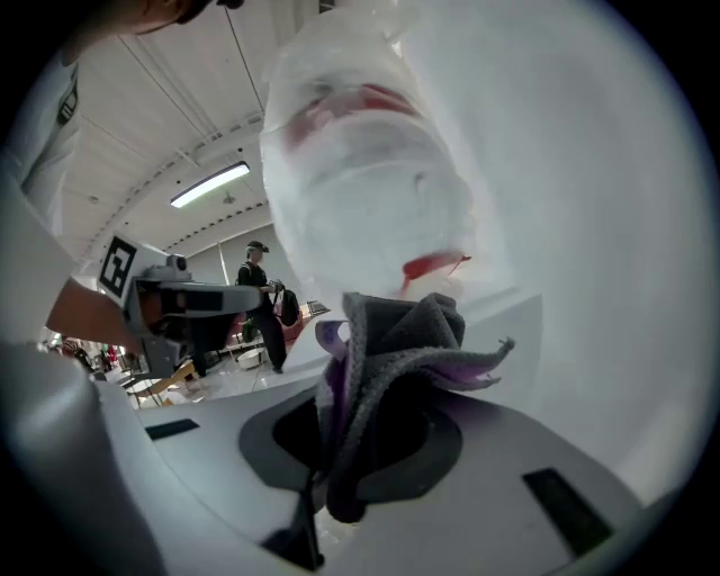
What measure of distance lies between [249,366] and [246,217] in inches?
120.47

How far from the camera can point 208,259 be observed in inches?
127.42

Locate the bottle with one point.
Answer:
(361, 169)

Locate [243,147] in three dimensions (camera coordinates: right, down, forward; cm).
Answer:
(-150.3, -183.8, 159.6)

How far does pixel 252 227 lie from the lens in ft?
10.79

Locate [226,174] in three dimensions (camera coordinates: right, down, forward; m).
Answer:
(-1.617, -1.390, 1.550)

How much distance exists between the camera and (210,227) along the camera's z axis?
3.11m

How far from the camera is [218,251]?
3.28m

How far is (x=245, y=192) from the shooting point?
2570 mm

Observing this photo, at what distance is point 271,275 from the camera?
11.482 ft

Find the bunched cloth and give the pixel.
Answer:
(387,366)

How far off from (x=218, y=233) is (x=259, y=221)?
3.504 feet

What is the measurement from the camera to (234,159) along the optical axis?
1.71m

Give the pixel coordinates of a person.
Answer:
(264, 307)

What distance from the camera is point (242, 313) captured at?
0.16 m
